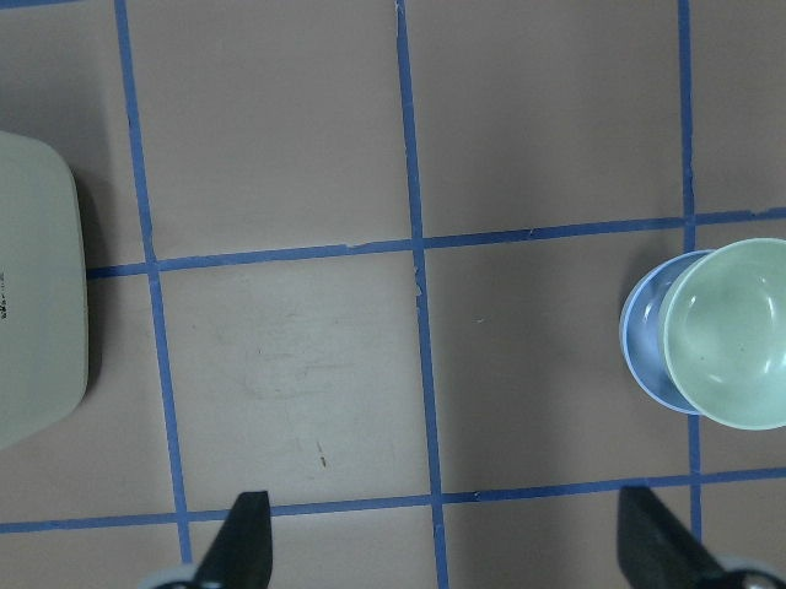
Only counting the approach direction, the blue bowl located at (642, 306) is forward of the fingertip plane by 31.5cm.
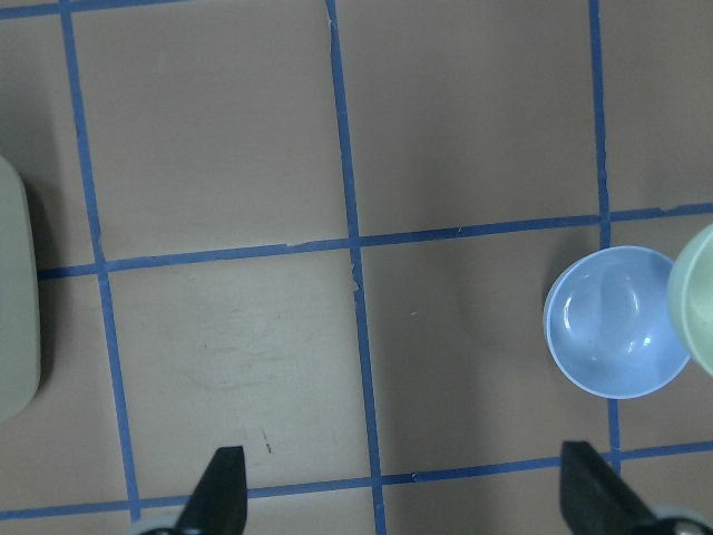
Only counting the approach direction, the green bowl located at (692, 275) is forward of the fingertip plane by 25.6cm.
